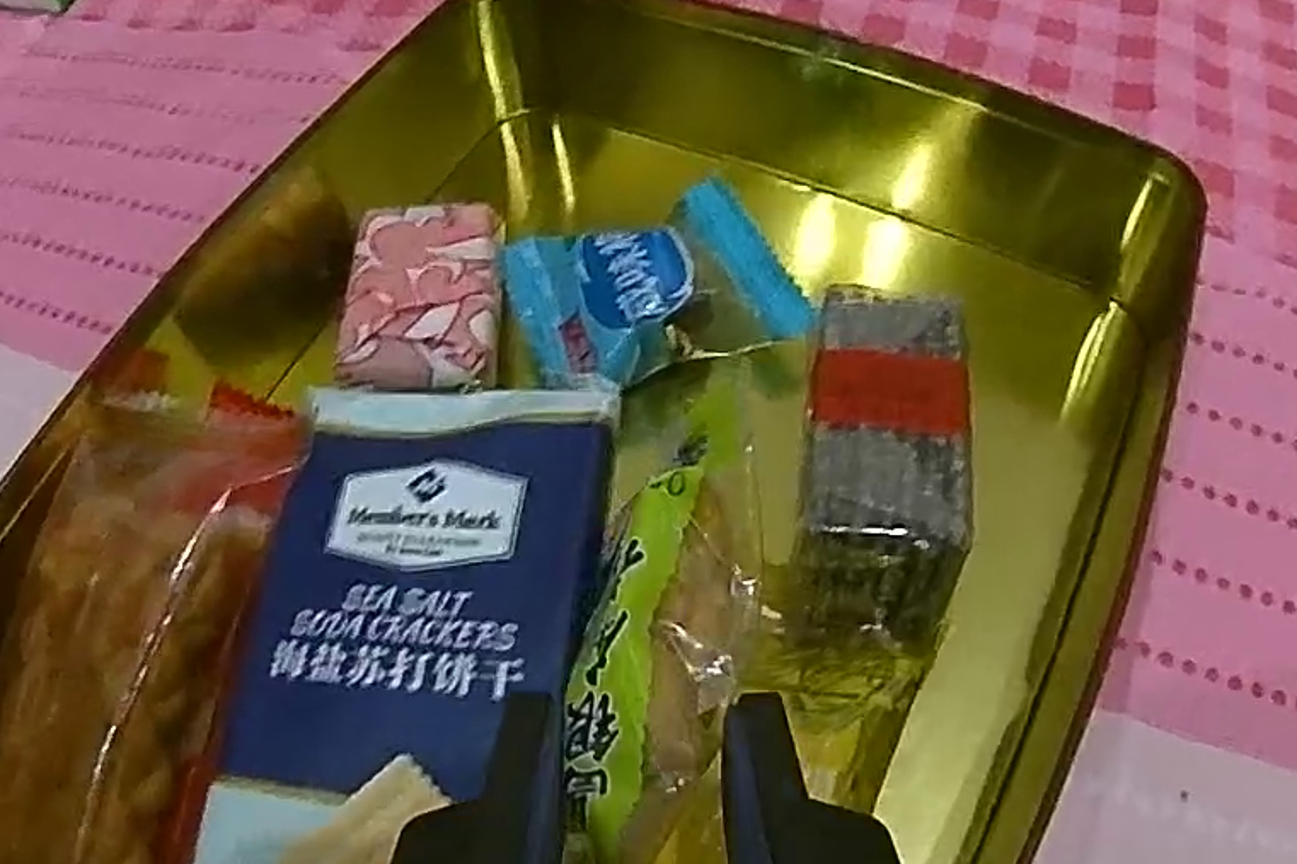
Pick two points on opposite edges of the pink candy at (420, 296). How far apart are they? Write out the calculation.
Actual size ~ 3.2 cm
Endpoints: (345, 296), (500, 296)
Size in the image = 500 - 345 = 155 px
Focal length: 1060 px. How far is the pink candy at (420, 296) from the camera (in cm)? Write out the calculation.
Distance = focal length * actual size / size in the image = 1060 * 3.2 / 155 = 21.9 cm
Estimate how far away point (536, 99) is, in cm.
25.9
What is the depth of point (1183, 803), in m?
0.167
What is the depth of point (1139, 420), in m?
0.180
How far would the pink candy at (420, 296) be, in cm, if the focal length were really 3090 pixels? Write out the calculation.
Distance = focal length * actual size / size in the image = 3090 * 3.2 / 155 = 63.8 cm
